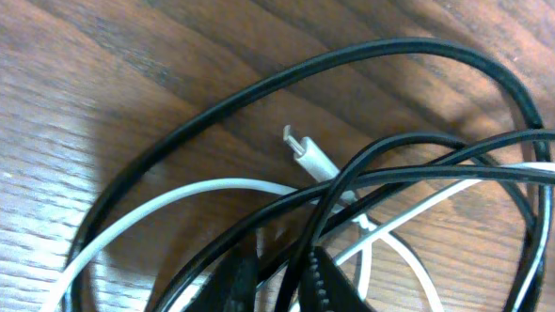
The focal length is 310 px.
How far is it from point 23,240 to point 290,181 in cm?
7.5

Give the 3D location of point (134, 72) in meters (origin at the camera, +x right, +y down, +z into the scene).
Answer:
(-0.037, -0.022, 0.080)

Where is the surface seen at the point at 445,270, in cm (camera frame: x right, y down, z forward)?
(6.8, 4.6, 12.3)

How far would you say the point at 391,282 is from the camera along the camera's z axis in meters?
0.117

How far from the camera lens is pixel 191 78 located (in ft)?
0.273

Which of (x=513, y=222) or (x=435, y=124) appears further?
(x=513, y=222)

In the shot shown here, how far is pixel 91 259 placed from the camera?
8.6cm

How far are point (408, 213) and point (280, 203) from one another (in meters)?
0.049

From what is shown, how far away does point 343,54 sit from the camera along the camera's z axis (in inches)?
3.62

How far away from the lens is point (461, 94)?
107 mm

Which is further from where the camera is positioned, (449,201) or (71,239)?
(449,201)

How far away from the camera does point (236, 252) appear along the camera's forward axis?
0.087m

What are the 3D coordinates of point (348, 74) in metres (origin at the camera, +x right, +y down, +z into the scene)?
(0.022, -0.025, 0.095)

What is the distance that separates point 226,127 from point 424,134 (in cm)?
6.7

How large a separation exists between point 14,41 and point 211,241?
7.1cm

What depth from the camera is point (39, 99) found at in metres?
0.075

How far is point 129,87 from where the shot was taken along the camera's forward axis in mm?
80

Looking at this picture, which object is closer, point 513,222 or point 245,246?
point 245,246

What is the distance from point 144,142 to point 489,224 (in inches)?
5.26

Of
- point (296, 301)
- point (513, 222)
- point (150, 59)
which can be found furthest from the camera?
point (513, 222)

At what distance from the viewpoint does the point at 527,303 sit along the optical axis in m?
0.136

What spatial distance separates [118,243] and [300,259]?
54mm

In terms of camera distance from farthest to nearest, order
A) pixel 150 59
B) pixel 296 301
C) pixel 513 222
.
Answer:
pixel 513 222
pixel 296 301
pixel 150 59
